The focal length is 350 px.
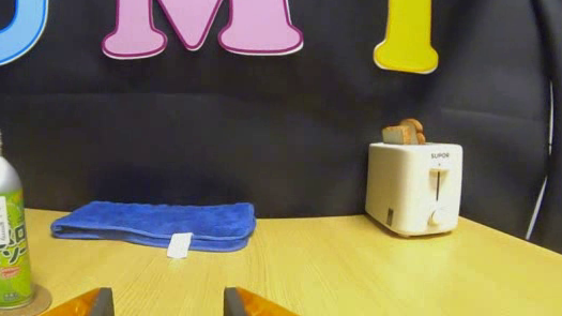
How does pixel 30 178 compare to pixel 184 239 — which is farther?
pixel 30 178

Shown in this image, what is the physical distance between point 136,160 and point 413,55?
2.104 feet

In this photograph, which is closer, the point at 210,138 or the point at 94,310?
the point at 94,310

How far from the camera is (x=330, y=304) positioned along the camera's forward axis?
0.351 m

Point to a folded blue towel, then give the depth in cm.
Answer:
[156,223], 59.1 cm

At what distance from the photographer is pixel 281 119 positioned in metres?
0.686

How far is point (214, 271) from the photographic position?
44.0 centimetres

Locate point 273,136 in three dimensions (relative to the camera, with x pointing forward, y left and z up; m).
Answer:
(0.694, 0.014, 0.048)

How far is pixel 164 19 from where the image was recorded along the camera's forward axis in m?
0.575

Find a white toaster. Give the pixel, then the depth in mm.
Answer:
(414, 185), 560 mm

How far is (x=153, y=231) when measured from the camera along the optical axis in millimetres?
552

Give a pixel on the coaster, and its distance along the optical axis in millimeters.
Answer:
[9,314], 223 millimeters

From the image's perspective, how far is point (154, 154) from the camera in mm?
657

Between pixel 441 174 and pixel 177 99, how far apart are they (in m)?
0.511

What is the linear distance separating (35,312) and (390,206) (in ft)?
1.915

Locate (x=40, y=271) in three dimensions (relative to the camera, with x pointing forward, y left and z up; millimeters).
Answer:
(349, 302, -180)

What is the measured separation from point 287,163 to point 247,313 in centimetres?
59.8

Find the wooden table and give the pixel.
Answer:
(446, 297)

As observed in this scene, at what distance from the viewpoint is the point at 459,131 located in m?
0.719

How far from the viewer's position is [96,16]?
543 mm

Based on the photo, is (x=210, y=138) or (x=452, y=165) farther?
(x=210, y=138)
